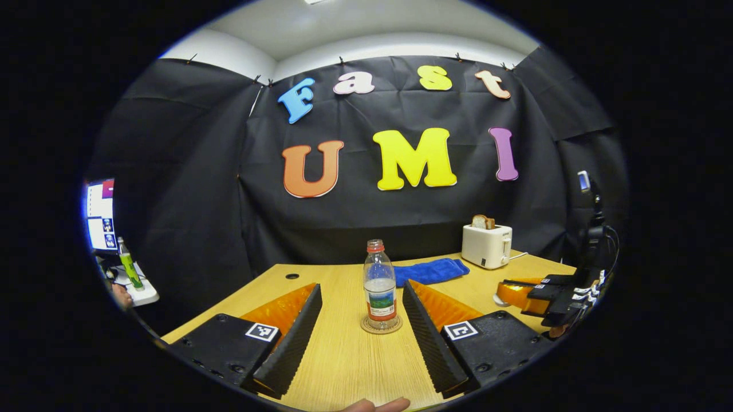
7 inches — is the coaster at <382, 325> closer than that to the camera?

No

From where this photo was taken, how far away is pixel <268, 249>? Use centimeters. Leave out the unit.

74.8

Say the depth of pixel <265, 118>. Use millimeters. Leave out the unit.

792

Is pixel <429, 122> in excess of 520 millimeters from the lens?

Yes

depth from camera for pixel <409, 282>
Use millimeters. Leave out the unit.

141

